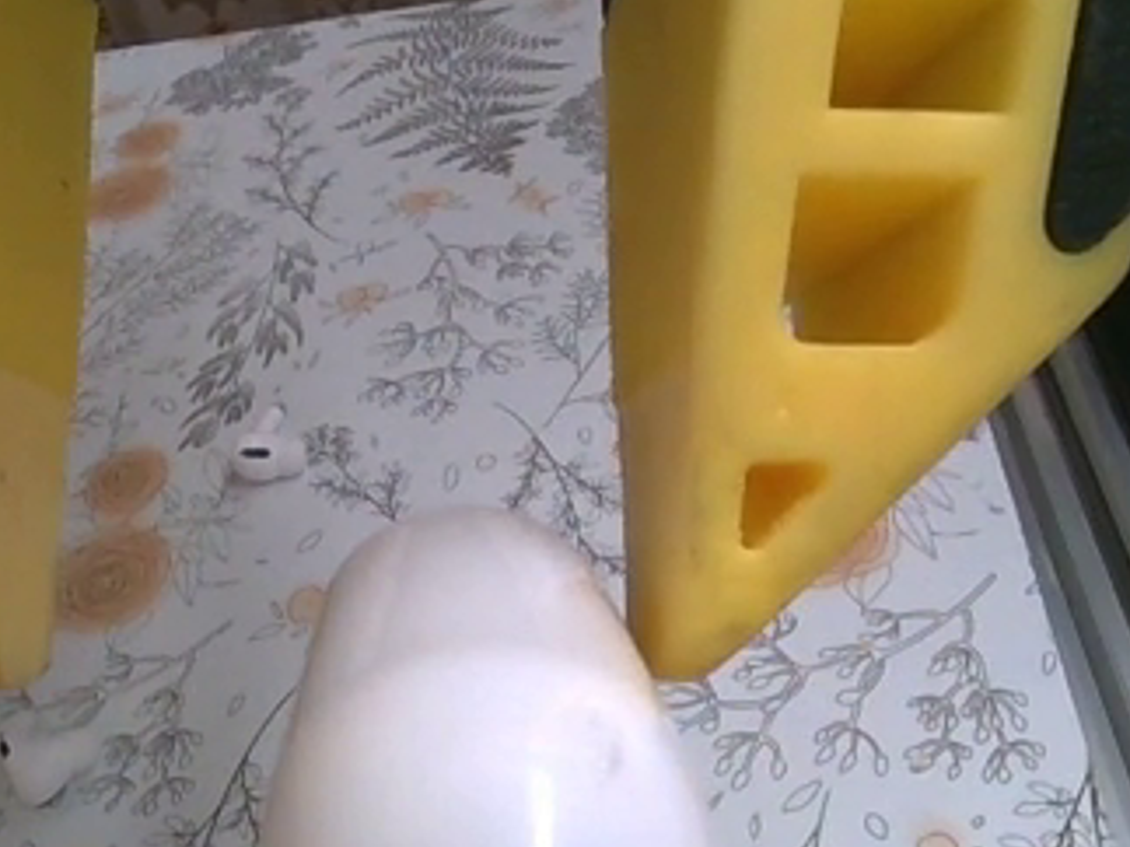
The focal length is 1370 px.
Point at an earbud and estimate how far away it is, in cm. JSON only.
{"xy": [43, 761], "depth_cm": 34.7}
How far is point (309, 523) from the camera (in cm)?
40.1
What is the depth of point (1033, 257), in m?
0.079
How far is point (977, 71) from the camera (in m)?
0.079
